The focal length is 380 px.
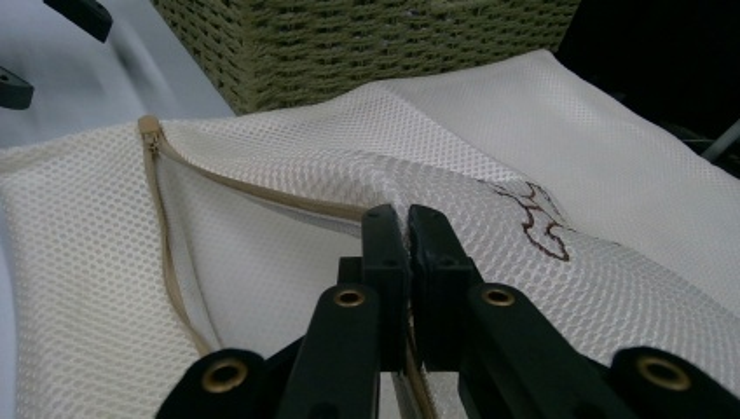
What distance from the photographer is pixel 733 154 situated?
1.360 metres

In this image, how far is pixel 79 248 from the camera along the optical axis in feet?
0.617

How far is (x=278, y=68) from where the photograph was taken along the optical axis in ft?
0.804

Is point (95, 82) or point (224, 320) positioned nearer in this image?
point (224, 320)

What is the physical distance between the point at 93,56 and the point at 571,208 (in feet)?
1.262

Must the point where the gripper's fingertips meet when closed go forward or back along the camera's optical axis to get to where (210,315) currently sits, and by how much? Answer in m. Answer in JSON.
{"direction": "forward", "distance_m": 0.064}

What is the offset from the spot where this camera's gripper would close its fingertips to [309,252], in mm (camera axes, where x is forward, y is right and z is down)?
(86, -40, 16)

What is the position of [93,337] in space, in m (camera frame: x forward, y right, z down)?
(0.164, -0.120, 0.056)

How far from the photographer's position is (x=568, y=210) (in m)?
0.261

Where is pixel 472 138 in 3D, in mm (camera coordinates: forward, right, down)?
(293, 79, -54)

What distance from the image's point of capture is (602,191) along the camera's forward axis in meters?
0.276

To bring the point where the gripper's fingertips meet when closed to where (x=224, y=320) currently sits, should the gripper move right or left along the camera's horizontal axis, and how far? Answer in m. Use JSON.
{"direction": "left", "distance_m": 0.076}

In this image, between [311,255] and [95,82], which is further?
[95,82]

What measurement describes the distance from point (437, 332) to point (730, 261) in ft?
0.910

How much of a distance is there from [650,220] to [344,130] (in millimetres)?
223

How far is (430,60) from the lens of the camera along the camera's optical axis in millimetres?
319

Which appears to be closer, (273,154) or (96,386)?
(96,386)

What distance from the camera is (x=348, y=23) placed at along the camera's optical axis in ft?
0.830

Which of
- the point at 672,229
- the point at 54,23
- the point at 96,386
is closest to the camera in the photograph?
the point at 96,386

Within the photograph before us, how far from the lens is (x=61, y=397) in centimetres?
15.0

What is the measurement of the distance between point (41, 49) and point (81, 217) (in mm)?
195

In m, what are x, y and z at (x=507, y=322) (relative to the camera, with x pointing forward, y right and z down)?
(0.063, 0.023, 0.019)

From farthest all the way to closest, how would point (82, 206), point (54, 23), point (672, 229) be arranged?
point (54, 23)
point (672, 229)
point (82, 206)

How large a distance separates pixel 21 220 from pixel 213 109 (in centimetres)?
13.5

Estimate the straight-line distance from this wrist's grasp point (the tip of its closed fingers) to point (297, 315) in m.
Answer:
0.092

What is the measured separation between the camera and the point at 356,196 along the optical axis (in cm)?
15.7
